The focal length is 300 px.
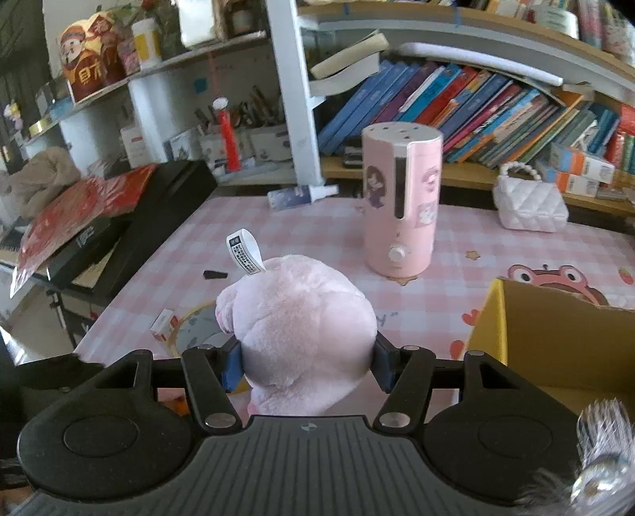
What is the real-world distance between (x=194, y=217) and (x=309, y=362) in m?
0.483

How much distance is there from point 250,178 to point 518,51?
64.3 cm

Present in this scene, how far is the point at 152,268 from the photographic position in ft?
1.369

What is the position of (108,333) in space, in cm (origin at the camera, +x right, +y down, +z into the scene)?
(-26.2, 9.2, 31.9)

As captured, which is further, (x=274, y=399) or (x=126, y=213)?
(x=126, y=213)

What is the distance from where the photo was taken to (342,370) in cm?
10.5

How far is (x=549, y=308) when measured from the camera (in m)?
0.149

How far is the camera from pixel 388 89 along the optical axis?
1.446ft

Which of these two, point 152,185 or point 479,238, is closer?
point 479,238

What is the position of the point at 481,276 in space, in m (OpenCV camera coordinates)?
(0.214, 0.015, 0.320)

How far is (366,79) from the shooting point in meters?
0.444

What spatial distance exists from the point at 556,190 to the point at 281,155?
0.575m

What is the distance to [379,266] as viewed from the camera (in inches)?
13.34

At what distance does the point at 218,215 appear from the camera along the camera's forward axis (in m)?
0.512

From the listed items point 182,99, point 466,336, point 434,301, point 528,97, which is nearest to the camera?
point 466,336

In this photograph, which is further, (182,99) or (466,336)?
(182,99)

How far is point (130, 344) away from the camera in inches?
11.91

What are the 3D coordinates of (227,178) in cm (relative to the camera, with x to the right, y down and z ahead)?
(-17.7, -18.8, 62.1)

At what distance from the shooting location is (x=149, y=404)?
5.7 centimetres

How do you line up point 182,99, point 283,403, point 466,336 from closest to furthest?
point 283,403 < point 466,336 < point 182,99

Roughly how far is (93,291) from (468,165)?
27.34 inches

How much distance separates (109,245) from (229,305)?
1.486 ft

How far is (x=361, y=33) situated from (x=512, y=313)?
1.813 feet
